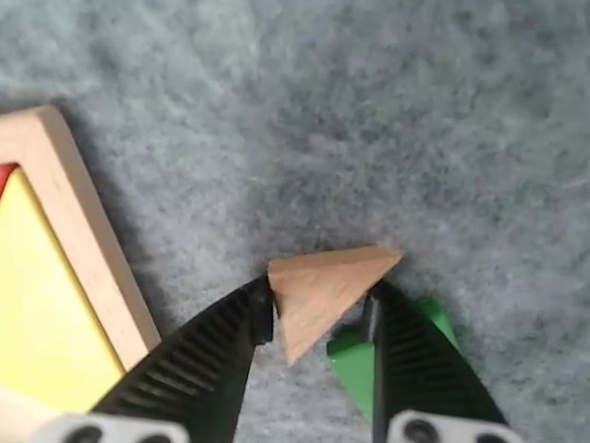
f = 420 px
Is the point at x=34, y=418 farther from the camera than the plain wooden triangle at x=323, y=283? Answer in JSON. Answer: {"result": true}
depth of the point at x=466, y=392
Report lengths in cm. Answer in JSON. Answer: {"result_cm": 8.4}
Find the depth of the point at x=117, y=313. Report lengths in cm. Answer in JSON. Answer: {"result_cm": 11.4}
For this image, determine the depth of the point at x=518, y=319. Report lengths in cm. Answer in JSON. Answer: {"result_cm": 12.2}
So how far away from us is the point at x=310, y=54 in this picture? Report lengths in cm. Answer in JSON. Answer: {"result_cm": 9.2}
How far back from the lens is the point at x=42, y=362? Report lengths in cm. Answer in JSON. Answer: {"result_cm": 12.3}
